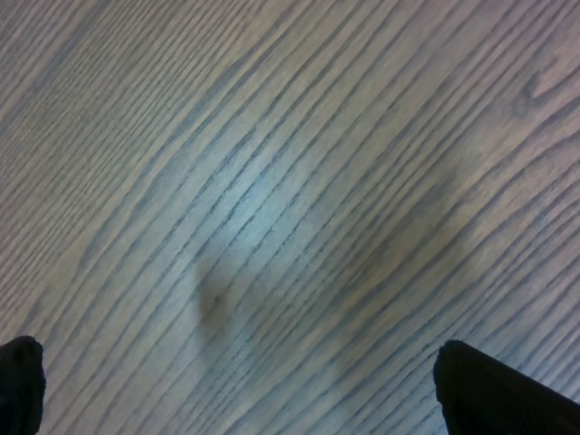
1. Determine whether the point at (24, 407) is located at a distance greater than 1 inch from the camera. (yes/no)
Yes
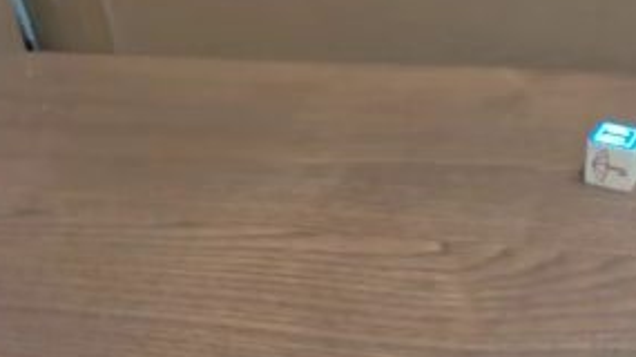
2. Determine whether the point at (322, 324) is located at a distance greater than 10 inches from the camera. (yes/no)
Yes
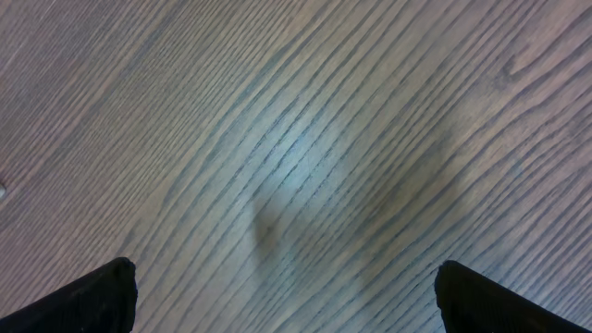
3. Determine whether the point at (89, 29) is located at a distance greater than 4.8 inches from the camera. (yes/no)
Yes
